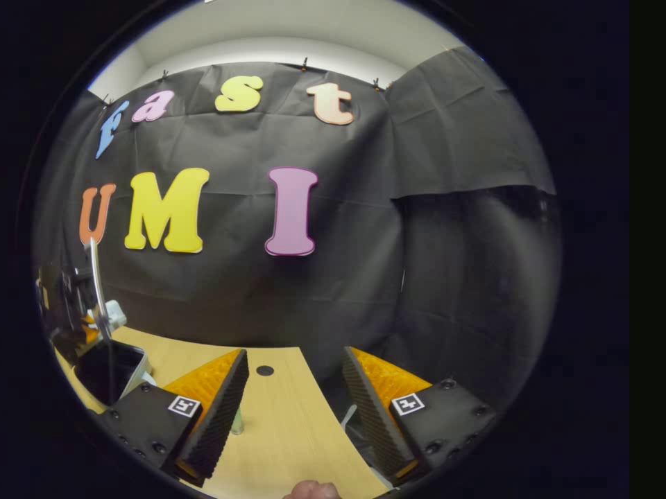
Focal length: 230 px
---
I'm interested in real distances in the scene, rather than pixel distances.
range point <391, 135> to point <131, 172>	1.066 m.
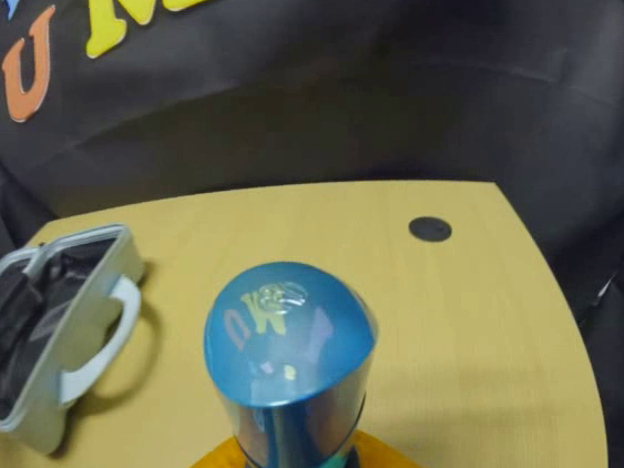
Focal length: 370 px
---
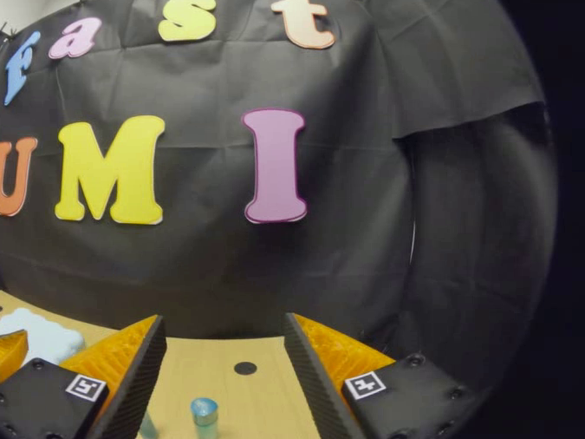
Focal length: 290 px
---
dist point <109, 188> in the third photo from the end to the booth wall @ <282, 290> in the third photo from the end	0.791 m.
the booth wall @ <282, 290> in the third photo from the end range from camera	0.745 m.
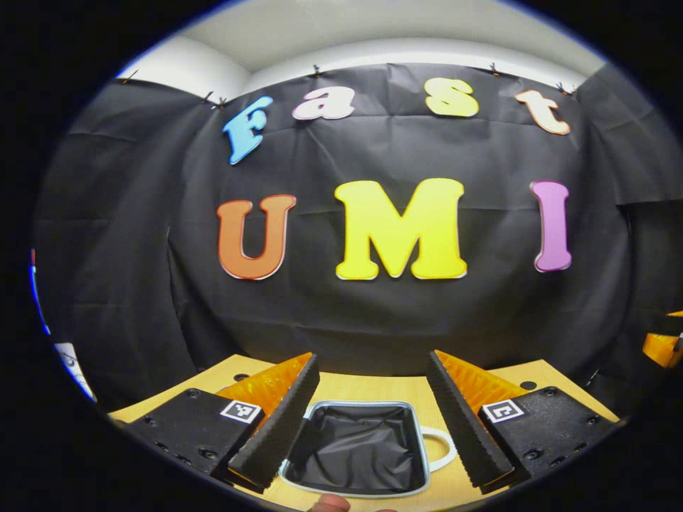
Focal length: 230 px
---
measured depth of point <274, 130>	0.655 m.
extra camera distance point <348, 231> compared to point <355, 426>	0.226 m.
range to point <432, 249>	0.512 m.
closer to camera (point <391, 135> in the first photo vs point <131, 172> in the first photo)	Point <131, 172> in the first photo.
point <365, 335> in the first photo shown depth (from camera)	0.868 m.
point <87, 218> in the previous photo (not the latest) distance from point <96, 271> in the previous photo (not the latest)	0.175 m.
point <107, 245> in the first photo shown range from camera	0.498 m.
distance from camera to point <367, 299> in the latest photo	0.554 m.
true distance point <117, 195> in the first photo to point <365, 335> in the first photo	1.153 m.
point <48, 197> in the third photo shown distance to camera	0.585 m.
